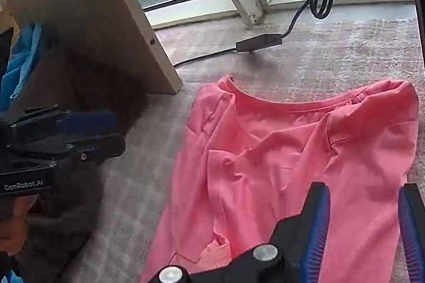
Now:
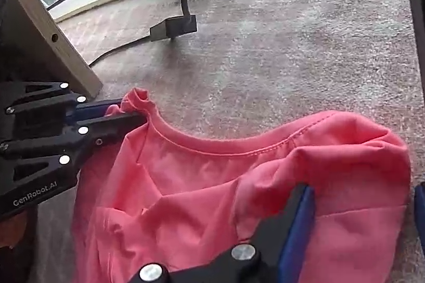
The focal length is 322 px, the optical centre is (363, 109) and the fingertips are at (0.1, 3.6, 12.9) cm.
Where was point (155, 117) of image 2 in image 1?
[250, 96]
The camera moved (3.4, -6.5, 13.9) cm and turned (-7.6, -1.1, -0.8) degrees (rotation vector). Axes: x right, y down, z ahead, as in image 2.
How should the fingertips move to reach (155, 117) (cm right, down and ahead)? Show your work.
Same point in image 1: (250, 96)
Lens distortion: too large to triangulate
Depth ≈ 18.4 cm
Right of the camera ≈ -14.0 cm
Down from the camera ≈ 0.6 cm
Offset = (right, down, depth) - fingertips = (-14.0, 0.6, 18.4) - (0.1, 3.6, 12.9) = (-14.1, -3.0, 5.5) cm
Would the fingertips close on that exact spot? no
